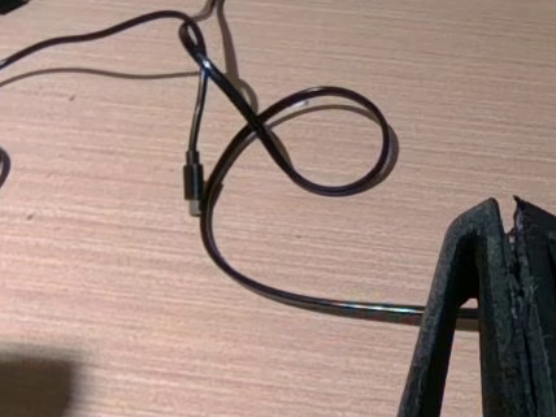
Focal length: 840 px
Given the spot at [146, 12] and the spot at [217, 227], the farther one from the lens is the spot at [146, 12].
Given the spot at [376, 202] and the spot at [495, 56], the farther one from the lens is the spot at [495, 56].
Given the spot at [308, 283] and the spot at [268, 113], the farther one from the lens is the spot at [268, 113].
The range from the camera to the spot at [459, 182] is 37.2 cm.
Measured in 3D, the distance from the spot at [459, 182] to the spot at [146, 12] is 22.0 cm.
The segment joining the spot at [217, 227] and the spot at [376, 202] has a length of 7.0 cm.
